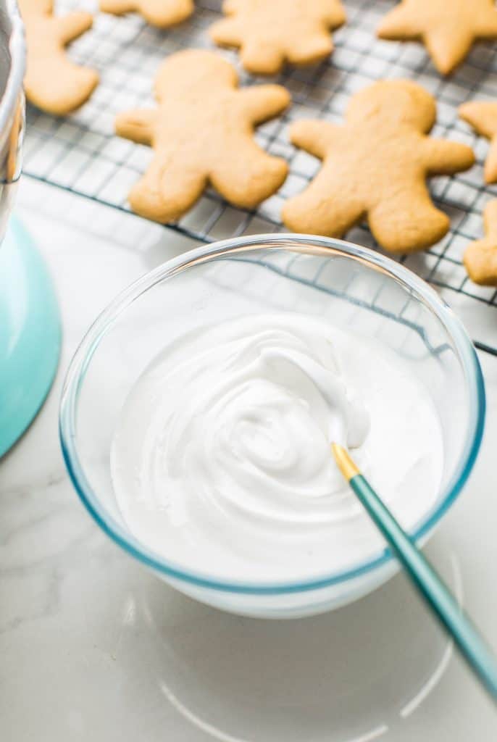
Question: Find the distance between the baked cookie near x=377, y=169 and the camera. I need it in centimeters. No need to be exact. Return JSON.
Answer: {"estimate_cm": 60}

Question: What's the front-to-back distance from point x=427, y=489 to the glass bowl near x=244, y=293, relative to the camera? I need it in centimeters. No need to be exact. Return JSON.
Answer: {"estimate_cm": 8}

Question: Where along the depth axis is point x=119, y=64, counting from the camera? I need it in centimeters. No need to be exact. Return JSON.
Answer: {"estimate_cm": 69}

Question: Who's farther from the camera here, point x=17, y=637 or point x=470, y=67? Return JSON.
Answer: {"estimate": "point x=470, y=67"}

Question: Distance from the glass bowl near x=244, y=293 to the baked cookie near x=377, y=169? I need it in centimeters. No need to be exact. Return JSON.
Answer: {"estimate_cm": 9}

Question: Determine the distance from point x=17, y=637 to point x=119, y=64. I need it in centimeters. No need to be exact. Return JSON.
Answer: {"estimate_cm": 30}

